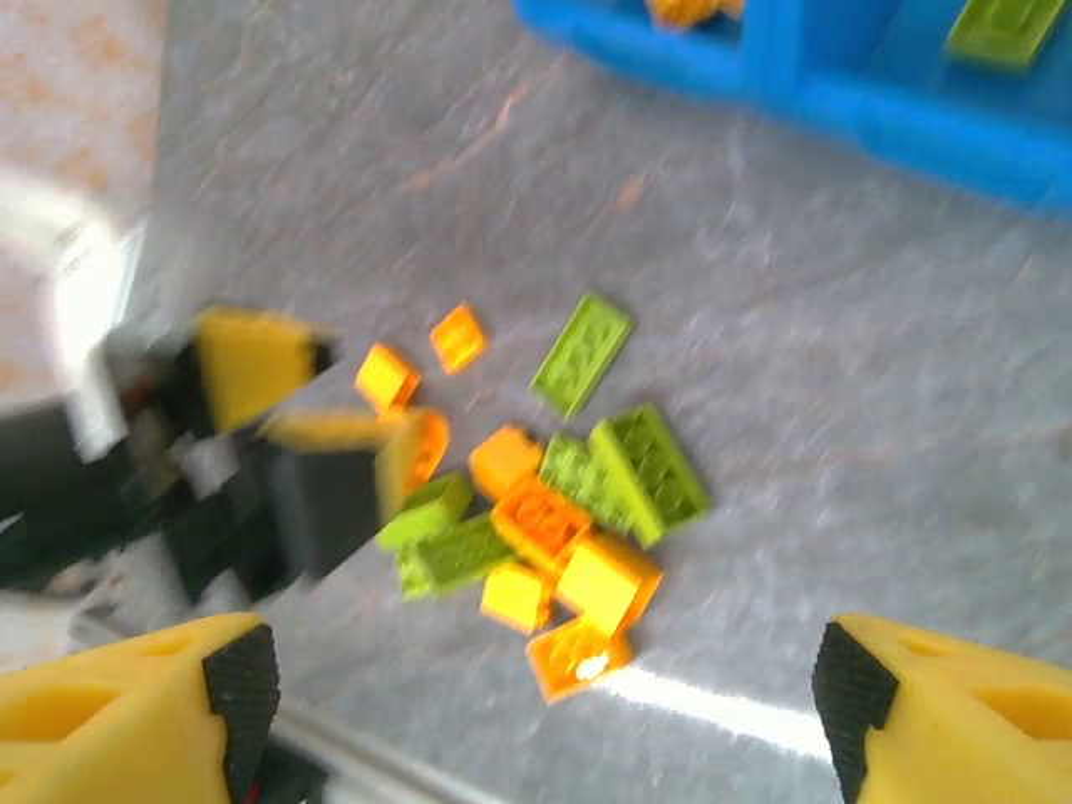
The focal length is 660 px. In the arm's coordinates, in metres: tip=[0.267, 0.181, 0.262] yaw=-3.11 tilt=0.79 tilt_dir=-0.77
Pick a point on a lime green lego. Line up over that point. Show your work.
Lime green lego: at (1002, 34)
Spot straight below the gripper: (858, 509)
Offset right in the picture ≈ 0.064 m
Offset up in the picture ≈ 0.192 m
Picture right, in the arm's axes = (cos(yaw), sin(yaw)) = (cos(-3.11), sin(-3.11)) = (-1.000, -0.032)
Picture up, in the arm's axes = (-sin(yaw), cos(yaw)) = (0.032, -1.000)
Move = offset right · picture right + offset up · picture up = 0.064 · (-1.000, -0.032) + 0.192 · (0.032, -1.000) = (-0.058, -0.194) m
Goal = tip + move = (0.267, 0.181) + (-0.058, -0.194) = (0.209, -0.013) m
Length of the move = √((-0.058)² + (-0.194)²) = 0.202 m
Lined up already (within 0.02 m)? 0.202 ≥ 0.02, so no
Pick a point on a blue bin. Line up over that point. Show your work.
Blue bin: at (958, 129)
Spot straight below the gripper: (858, 509)
Offset right in the picture ≈ 0.049 m
Offset up in the picture ≈ 0.143 m
Picture right, in the arm's axes = (cos(yaw), sin(yaw)) = (cos(-3.11), sin(-3.11)) = (-1.000, -0.032)
Picture up, in the arm's axes = (-sin(yaw), cos(yaw)) = (0.032, -1.000)
Move = offset right · picture right + offset up · picture up = 0.049 · (-1.000, -0.032) + 0.143 · (0.032, -1.000) = (-0.044, -0.145) m
Goal = tip + move = (0.267, 0.181) + (-0.044, -0.145) = (0.223, 0.036) m
Length of the move = √((-0.044)² + (-0.145)²) = 0.152 m
Lined up already (within 0.02 m)? 0.152 ≥ 0.02, so no
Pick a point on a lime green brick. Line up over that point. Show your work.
Lime green brick: at (441, 501)
Spot straight below the gripper: (858, 509)
Offset right in the picture ≈ -0.219 m
Offset up in the picture ≈ -0.002 m
Picture right, in the arm's axes = (cos(yaw), sin(yaw)) = (cos(-3.11), sin(-3.11)) = (-1.000, -0.032)
Picture up, in the arm's axes = (-sin(yaw), cos(yaw)) = (0.032, -1.000)
Move = offset right · picture right + offset up · picture up = -0.219 · (-1.000, -0.032) + (-0.002) · (0.032, -1.000) = (0.219, 0.009) m
Goal = tip + move = (0.267, 0.181) + (0.219, 0.009) = (0.486, 0.190) m
Length of the move = √(0.219² + 0.009²) = 0.219 m
Lined up already (within 0.02 m)? 0.219 ≥ 0.02, so no
